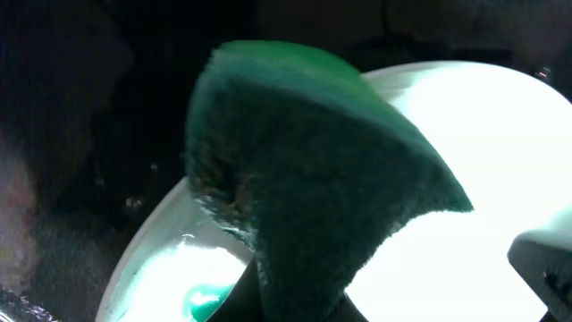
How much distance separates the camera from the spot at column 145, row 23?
The depth is 6.6 cm.
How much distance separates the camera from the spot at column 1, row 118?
The depth is 6.6 cm.
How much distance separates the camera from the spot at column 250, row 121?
The depth is 6.8 cm.
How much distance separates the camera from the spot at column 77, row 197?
The depth is 7.8 cm.
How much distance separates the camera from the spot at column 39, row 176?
The depth is 7.3 cm.
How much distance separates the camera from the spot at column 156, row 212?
The depth is 8.4 cm.
